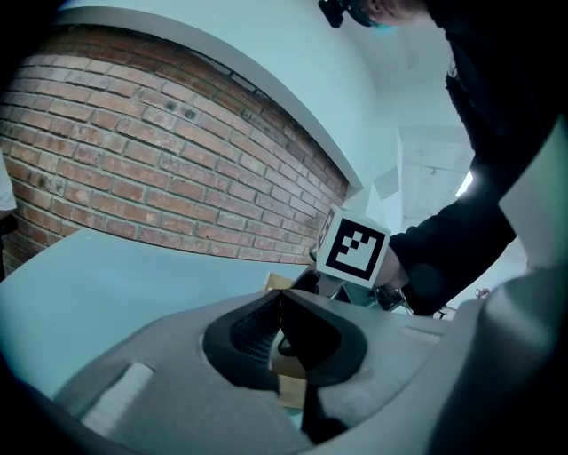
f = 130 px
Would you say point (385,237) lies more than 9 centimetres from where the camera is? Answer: Yes
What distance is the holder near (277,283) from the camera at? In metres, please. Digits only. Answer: 0.315
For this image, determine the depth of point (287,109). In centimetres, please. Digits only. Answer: 47.4
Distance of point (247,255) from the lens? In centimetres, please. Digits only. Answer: 58.2
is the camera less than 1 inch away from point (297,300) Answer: No
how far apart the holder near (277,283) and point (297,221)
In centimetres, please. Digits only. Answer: 46.7
